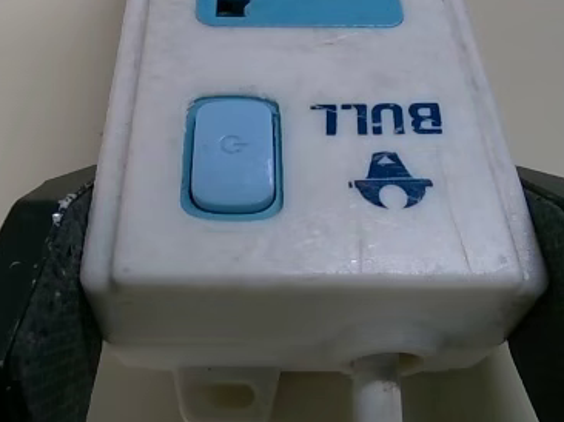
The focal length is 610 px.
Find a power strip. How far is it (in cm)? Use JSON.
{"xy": [308, 207], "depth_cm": 7.5}
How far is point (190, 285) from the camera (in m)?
0.07
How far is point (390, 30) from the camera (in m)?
0.09
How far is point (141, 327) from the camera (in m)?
0.08
